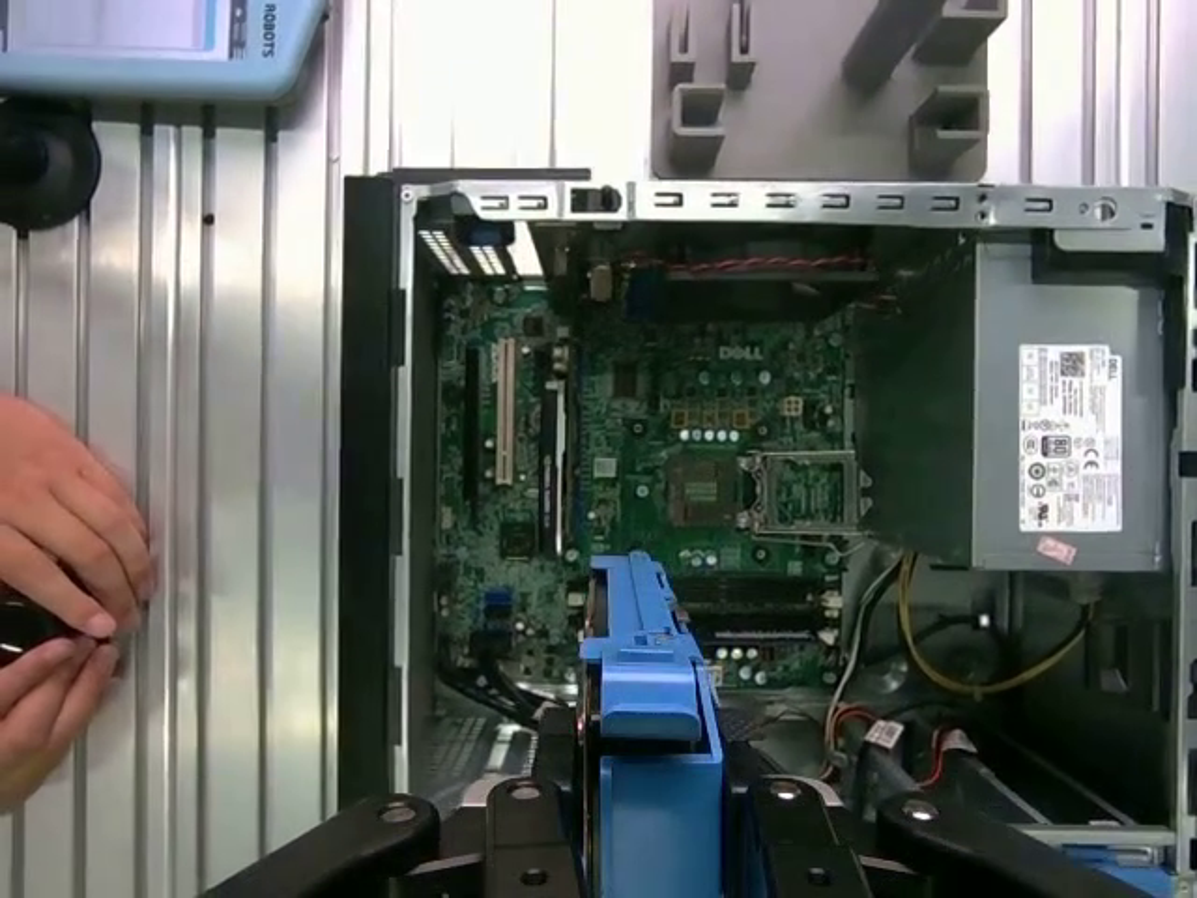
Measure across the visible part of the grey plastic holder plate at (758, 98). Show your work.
True span ≈ 19.2 cm
Edges: (653, 90), (986, 90)
Span in pixels = 986 − 653 = 333 px
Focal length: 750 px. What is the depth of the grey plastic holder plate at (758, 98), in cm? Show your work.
Depth = focal length × true span / span in pixels = 750 × 19.2 / 333 = 43.2 cm
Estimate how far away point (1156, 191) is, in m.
0.29
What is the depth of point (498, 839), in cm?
9.9
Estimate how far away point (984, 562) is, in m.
0.30
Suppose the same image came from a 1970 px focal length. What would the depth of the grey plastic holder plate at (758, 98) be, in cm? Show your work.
Depth = focal length × true span / span in pixels = 1970 × 19.2 / 333 = 113.6 cm
